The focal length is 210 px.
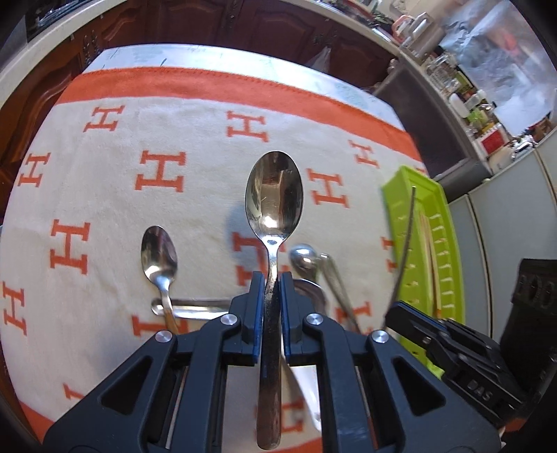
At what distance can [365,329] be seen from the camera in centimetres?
18.3

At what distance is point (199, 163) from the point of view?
189mm

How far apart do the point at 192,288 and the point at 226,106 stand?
20.5 cm

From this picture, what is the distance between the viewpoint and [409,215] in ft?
0.708

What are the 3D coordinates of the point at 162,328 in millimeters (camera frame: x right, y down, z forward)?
(-82, 81, 129)

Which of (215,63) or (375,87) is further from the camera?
(375,87)

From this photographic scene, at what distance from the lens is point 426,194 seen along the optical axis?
0.935 feet

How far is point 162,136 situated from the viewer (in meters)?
0.186

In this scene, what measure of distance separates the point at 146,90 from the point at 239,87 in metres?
0.127

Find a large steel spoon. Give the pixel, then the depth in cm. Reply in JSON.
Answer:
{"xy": [273, 195], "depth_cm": 14.1}

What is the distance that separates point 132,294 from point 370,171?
1.015 feet

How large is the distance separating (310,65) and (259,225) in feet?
3.026

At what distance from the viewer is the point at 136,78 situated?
20.1 cm

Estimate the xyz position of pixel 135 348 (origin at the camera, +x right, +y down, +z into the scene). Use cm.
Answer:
(-10.3, 9.7, 11.4)

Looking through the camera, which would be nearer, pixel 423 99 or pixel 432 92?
pixel 432 92

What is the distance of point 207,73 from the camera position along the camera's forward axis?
0.244m

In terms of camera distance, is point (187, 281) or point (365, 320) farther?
point (365, 320)

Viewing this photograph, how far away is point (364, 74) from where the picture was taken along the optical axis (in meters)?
0.802
